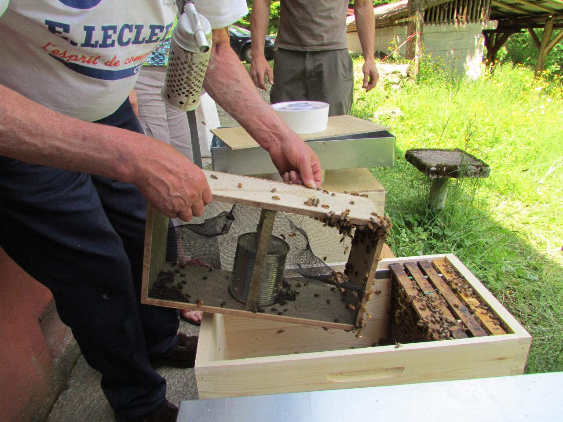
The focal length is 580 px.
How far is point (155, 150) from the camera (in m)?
0.972
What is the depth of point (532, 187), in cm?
234.4
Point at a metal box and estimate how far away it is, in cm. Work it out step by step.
Pixel: (326, 146)
Opposite edges: (211, 154), (393, 143)
Apparent span = √((393 − 211)² + (154 − 143)²) = 182 px
True span ≈ 49.9 cm
Distance = focal length × true span / apparent span = 580 × 49.9 / 182 = 159.0 cm
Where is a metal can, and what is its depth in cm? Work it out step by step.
Pixel: (248, 267)
Opposite edges: (245, 303), (271, 236)
Apparent span = √((271 − 245)² + (303 − 236)²) = 72 px
True span ≈ 13.7 cm
Distance = focal length × true span / apparent span = 580 × 13.7 / 72 = 110.4 cm
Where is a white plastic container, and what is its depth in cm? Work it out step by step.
Pixel: (303, 115)
Opposite edges: (272, 107), (327, 120)
Apparent span = √((327 − 272)² + (120 − 107)²) = 57 px
True span ≈ 16.0 cm
Distance = focal length × true span / apparent span = 580 × 16.0 / 57 = 162.8 cm
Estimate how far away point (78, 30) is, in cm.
98.0
